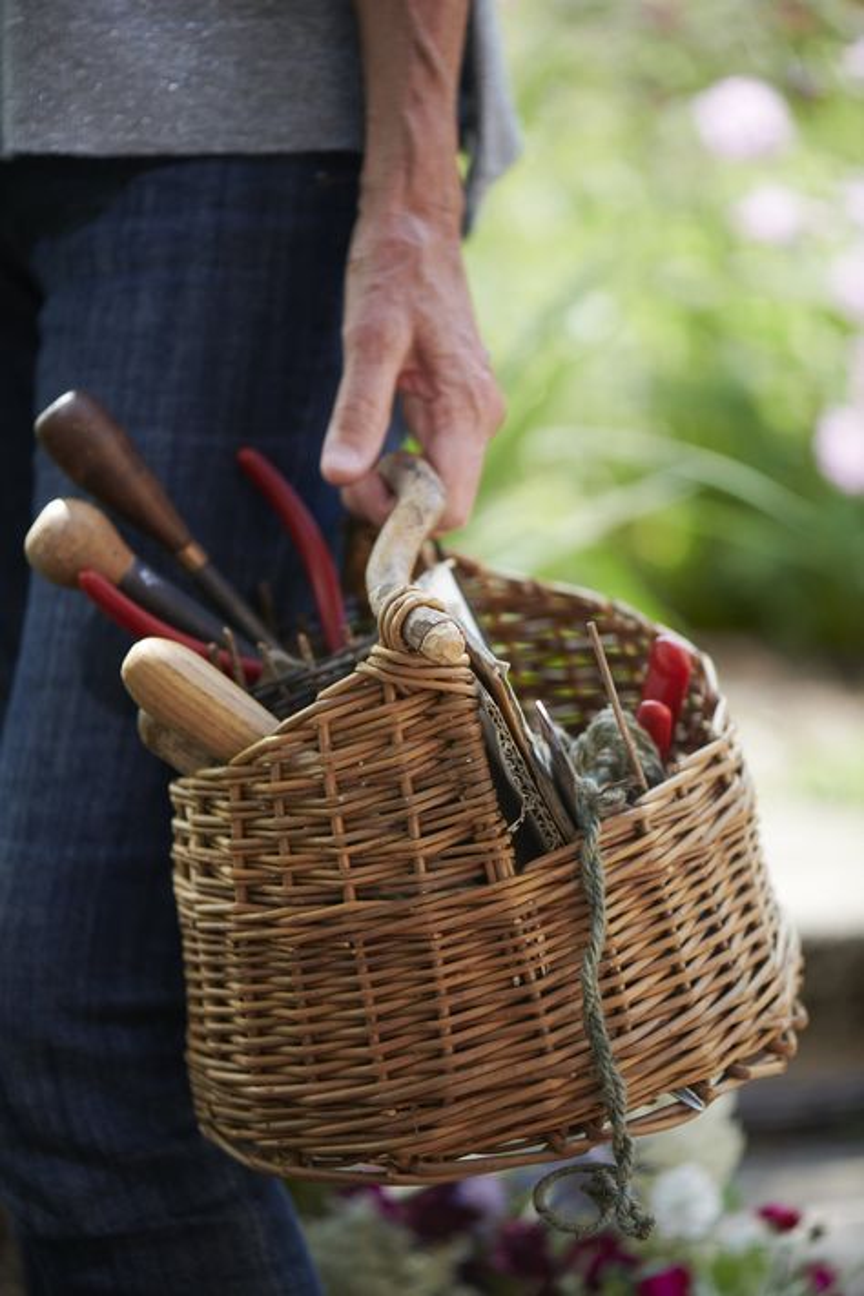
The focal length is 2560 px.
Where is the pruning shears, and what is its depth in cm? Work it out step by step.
Location: (303, 544)
Edge pixels: (250, 447), (349, 642)
Size in the image = √((349 − 250)² + (642 − 447)²) = 219 px
Physical size ≈ 14.0 cm
Depth = focal length × physical size ÷ size in the image = 2560 × 14.0 ÷ 219 = 163.7 cm
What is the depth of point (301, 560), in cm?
167.7
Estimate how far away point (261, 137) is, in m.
1.624
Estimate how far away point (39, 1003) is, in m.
1.517
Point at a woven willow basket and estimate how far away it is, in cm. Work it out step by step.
Location: (445, 921)
Edge pixels: (188, 997), (757, 839)
Size in the image = √((757 − 188)² + (997 − 839)²) = 591 px
Physical size ≈ 32.5 cm
Depth = focal length × physical size ÷ size in the image = 2560 × 32.5 ÷ 591 = 140.8 cm
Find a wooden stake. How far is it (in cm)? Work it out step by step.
Location: (617, 706)
Edge pixels: (589, 622), (644, 790)
Size in the image = √((644 − 589)² + (790 − 622)²) = 177 px
Physical size ≈ 9.8 cm
Depth = focal length × physical size ÷ size in the image = 2560 × 9.8 ÷ 177 = 141.7 cm
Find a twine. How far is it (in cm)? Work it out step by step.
Location: (589, 812)
Edge pixels: (596, 1231), (607, 709)
Size in the image = √((607 − 596)² + (1231 − 709)²) = 522 px
Physical size ≈ 28.9 cm
Depth = focal length × physical size ÷ size in the image = 2560 × 28.9 ÷ 522 = 141.7 cm
